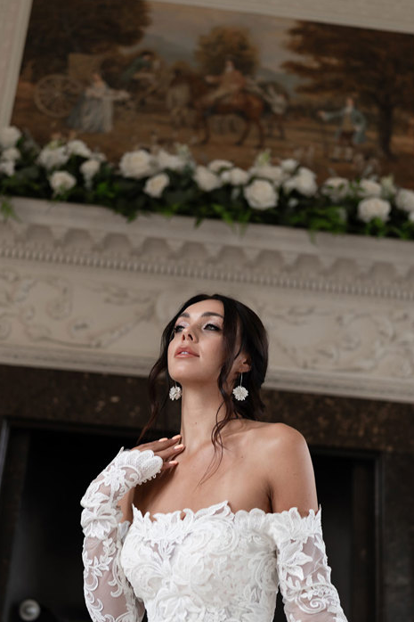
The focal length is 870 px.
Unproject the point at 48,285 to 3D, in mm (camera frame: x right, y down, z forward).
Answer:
(-1007, -160, 5523)

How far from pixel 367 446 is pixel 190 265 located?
1.59 meters

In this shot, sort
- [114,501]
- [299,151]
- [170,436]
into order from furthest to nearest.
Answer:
[299,151], [170,436], [114,501]

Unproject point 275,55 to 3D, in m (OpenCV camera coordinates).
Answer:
(0.51, -1.90, 6.54)

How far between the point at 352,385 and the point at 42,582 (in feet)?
7.46

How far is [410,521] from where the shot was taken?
200 inches

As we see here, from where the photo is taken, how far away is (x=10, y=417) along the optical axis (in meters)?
5.24

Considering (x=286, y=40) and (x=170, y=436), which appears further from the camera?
(x=286, y=40)

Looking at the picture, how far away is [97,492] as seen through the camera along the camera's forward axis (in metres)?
2.56

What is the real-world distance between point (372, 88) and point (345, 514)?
3.13 meters

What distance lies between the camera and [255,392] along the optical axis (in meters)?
2.86

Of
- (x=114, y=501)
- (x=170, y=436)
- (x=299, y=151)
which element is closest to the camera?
(x=114, y=501)

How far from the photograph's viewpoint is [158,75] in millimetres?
6393

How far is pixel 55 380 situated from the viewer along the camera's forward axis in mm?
5333

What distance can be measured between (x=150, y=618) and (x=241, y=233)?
324 cm

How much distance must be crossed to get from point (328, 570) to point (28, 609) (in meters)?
3.32

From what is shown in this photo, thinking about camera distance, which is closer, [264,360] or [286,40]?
[264,360]

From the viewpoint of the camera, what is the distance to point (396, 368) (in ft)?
17.9

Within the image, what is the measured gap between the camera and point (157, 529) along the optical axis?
2.41 meters

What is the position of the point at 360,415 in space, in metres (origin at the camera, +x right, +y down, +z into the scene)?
(0.95, 0.65, 5.36)

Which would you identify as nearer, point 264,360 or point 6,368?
point 264,360

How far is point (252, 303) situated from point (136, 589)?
3.28 meters

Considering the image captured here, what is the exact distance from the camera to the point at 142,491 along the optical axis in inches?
107
